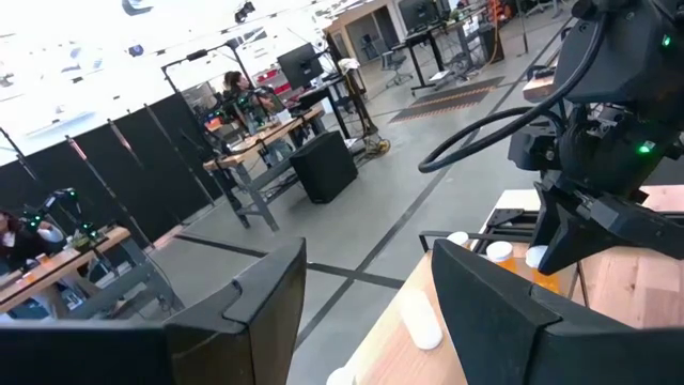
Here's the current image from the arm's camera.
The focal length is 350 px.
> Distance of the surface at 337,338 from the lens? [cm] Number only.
184.8
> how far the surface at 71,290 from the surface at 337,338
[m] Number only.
1.820
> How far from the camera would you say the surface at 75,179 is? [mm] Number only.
3724
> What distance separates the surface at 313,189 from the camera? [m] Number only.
3.465
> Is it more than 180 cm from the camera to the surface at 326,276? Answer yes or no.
Yes
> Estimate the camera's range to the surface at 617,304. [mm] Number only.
485
